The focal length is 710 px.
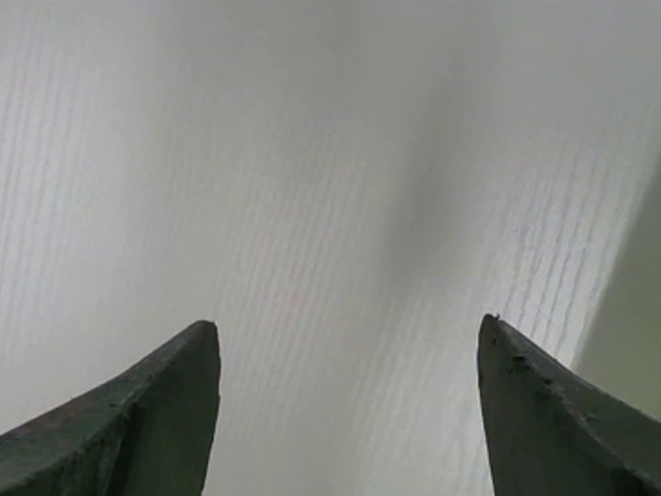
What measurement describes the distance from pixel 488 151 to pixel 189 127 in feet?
0.369

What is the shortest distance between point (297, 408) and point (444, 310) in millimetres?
70

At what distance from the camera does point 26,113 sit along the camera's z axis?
0.281 metres

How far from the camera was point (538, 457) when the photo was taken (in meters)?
0.099

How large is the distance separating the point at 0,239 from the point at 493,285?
0.195 m

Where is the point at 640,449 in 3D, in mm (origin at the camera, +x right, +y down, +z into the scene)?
(36, 24, 81)

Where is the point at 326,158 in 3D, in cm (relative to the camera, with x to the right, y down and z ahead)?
(-0.1, -3.3, 26.6)

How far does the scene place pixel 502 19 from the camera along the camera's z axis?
0.817 ft

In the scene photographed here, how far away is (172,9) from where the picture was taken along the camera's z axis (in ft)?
0.873

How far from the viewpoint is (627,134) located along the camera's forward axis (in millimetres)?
248

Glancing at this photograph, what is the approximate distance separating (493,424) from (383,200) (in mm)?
143

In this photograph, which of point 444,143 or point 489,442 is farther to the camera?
point 444,143

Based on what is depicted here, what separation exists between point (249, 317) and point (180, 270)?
33 millimetres

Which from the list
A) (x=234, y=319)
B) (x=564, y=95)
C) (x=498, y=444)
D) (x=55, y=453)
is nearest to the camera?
(x=55, y=453)

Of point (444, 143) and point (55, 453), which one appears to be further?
point (444, 143)

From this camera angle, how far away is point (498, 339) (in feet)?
0.424

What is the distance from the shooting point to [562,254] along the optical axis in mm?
258

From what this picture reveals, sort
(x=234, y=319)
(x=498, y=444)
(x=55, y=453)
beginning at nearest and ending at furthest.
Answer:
(x=55, y=453) → (x=498, y=444) → (x=234, y=319)

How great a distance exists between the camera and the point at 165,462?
10.7 cm

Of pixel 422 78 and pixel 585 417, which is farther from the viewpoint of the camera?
pixel 422 78

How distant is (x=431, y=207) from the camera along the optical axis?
26.2cm

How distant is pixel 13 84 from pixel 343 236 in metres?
0.141

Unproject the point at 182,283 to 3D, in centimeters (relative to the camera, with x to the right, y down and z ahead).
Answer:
(-5.8, 1.4, 28.1)
